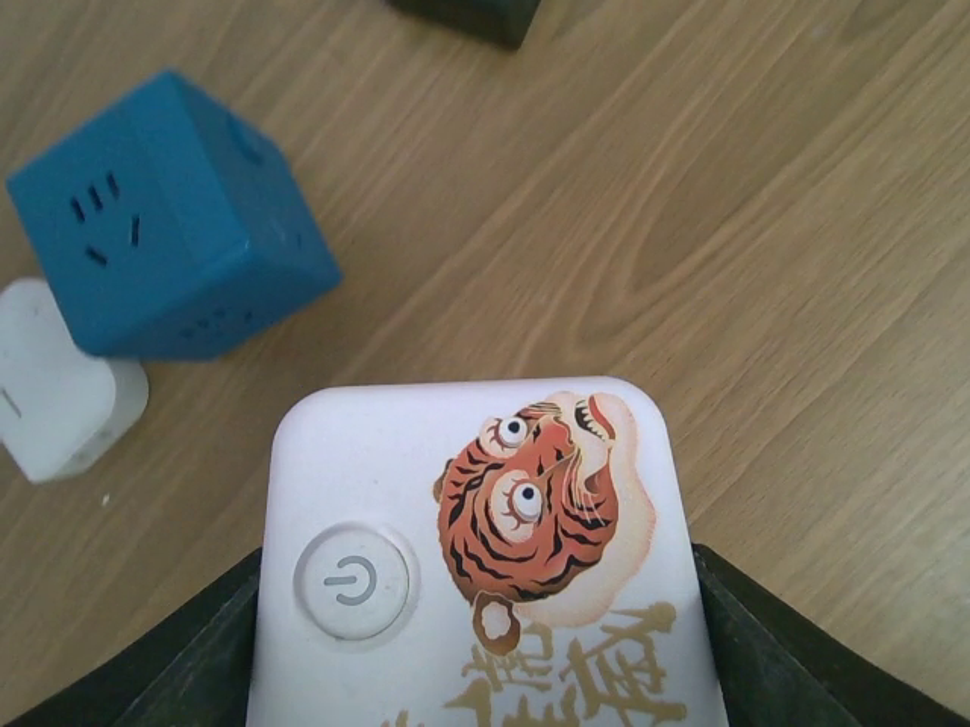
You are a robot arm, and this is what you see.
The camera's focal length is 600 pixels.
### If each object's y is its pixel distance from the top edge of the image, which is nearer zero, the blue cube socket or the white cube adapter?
the blue cube socket

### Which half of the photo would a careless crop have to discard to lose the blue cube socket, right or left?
left

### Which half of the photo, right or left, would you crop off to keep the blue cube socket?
right

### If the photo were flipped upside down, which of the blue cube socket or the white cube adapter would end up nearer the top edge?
the white cube adapter

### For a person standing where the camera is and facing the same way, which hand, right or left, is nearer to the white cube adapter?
left

